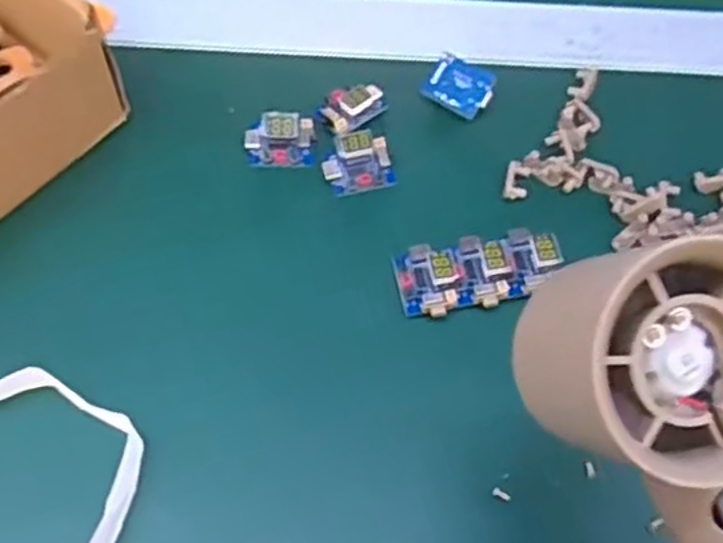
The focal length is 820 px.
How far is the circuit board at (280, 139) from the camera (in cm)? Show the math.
Edge pixels: (243, 139), (316, 139)
Physical size ≈ 3.3 cm
Size in the image = 316 - 243 = 73 px
Distance = focal length · physical size / size in the image = 820 · 3.3 / 73 = 37.1 cm
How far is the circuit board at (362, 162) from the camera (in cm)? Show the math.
Edge pixels: (321, 171), (390, 155)
Physical size ≈ 3.1 cm
Size in the image = √((390 - 321)² + (171 - 155)²) = 71 px
Distance = focal length · physical size / size in the image = 820 · 3.1 / 71 = 35.8 cm
